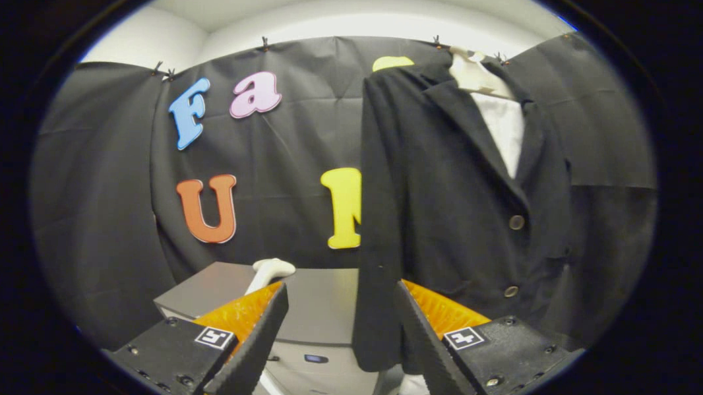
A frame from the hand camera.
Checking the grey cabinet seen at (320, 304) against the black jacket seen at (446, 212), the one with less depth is the black jacket.
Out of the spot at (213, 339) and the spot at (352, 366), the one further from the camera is the spot at (352, 366).
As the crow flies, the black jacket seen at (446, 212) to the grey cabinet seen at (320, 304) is 12.7 inches.
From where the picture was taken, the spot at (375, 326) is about 9.5 inches away.
